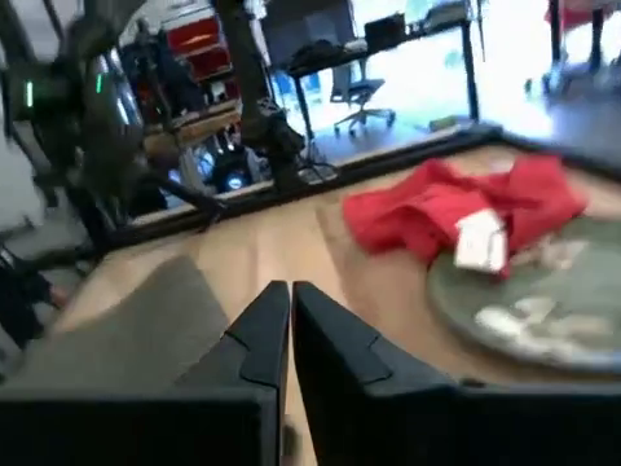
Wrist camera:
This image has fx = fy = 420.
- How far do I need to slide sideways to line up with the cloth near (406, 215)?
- 15.0 cm right
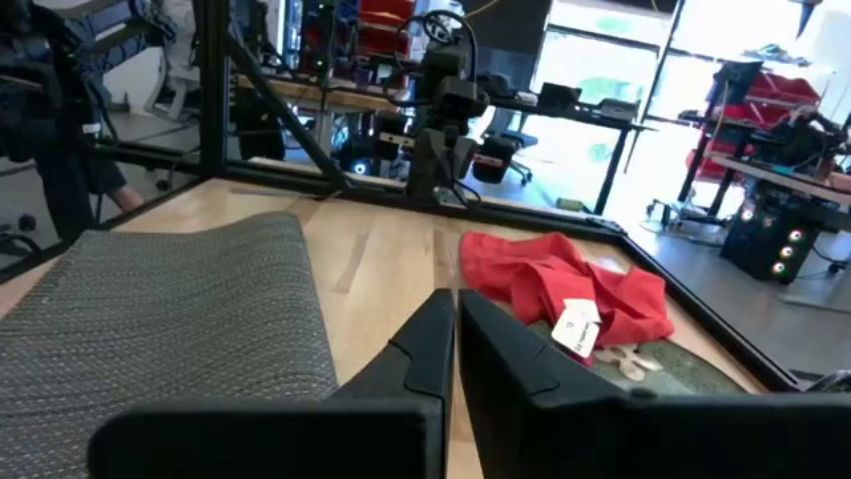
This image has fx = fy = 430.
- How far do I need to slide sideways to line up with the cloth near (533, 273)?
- 10.7 cm right
